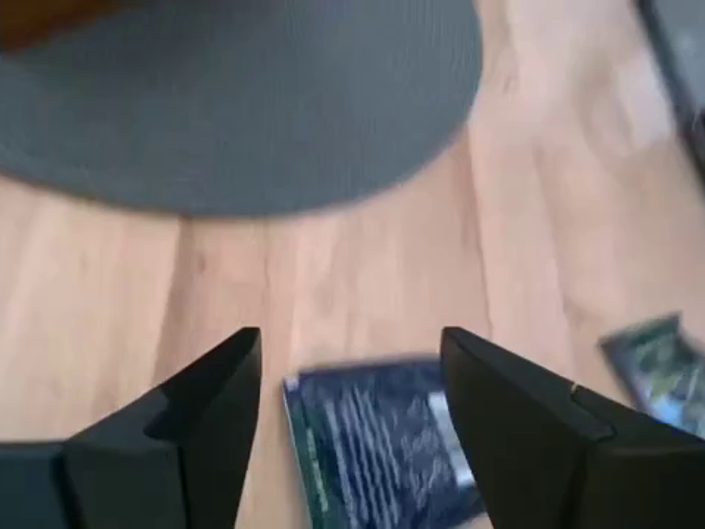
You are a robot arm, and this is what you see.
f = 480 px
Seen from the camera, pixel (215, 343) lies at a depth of 164 millimetres.
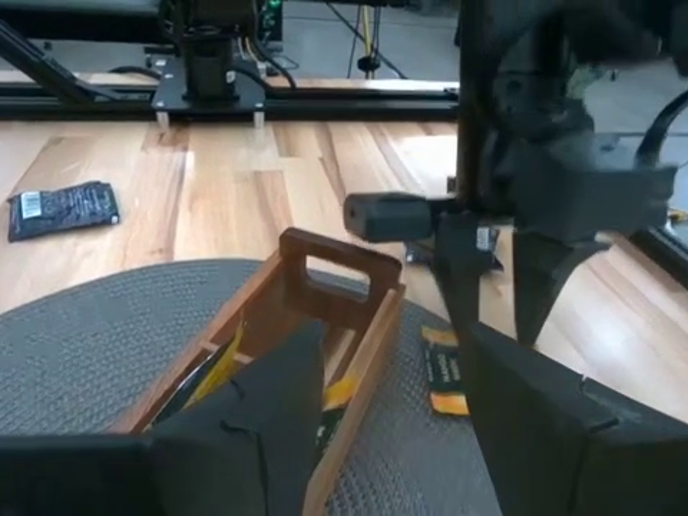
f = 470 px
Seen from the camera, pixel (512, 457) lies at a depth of 81 millimetres.
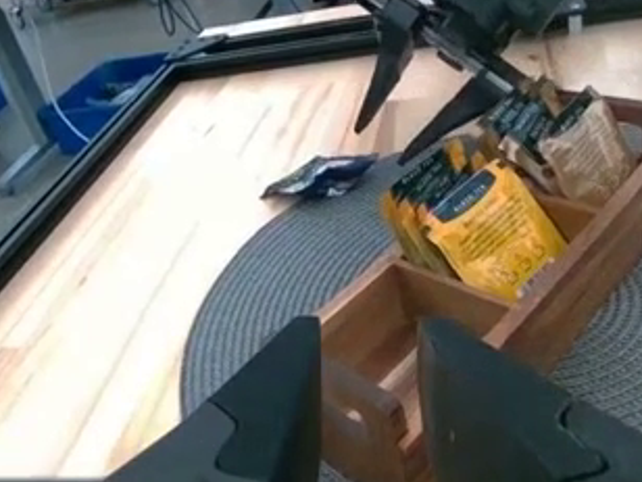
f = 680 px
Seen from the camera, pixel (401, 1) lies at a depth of 432 millimetres.
